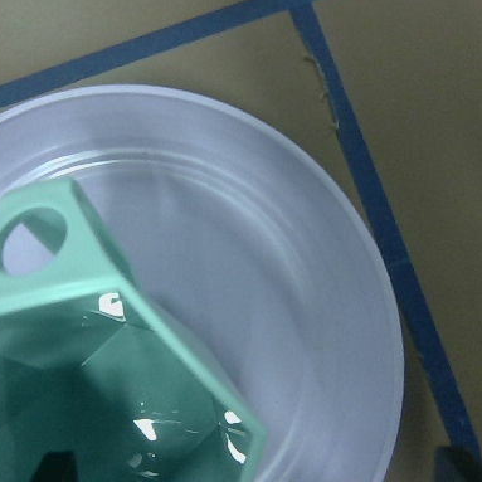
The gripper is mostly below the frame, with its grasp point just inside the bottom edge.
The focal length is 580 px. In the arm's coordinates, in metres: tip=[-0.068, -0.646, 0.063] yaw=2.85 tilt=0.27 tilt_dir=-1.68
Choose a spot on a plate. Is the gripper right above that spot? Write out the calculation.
Plate: pixel (237, 232)
Going straight down, the gripper lands at: (250, 446)
Error right in the picture ≈ -0.002 m
Error up in the picture ≈ 0.073 m
Picture right, in the arm's axes = (cos(yaw), sin(yaw)) = (cos(2.85), sin(2.85)) = (-0.958, 0.287)
Picture up, in the arm's axes = (-sin(yaw), cos(yaw)) = (-0.287, -0.958)
Move = error right * picture right + error up * picture up = -0.002 * (-0.958, 0.287) + 0.073 * (-0.287, -0.958) = (-0.019, -0.071) m
Target = tip + move = (-0.068, -0.646) + (-0.019, -0.071) = (-0.087, -0.717) m
Length of the move = sqrt((-0.019)^2 + (-0.071)^2) = 0.073 m
Lined up (within 0.02 m)? 0.073 >= 0.02, so no
